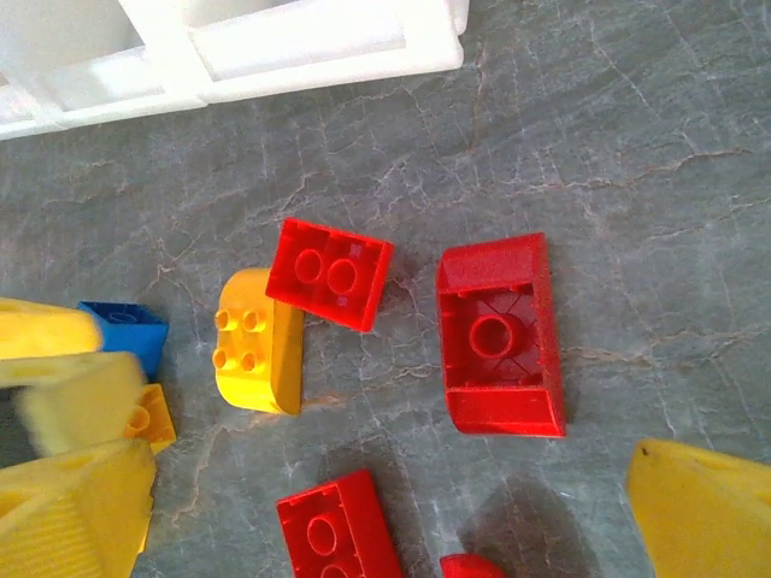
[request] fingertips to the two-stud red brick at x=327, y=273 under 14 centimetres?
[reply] yes
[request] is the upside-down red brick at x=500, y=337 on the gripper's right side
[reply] yes
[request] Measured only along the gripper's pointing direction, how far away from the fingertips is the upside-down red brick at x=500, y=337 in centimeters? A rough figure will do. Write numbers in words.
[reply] five centimetres
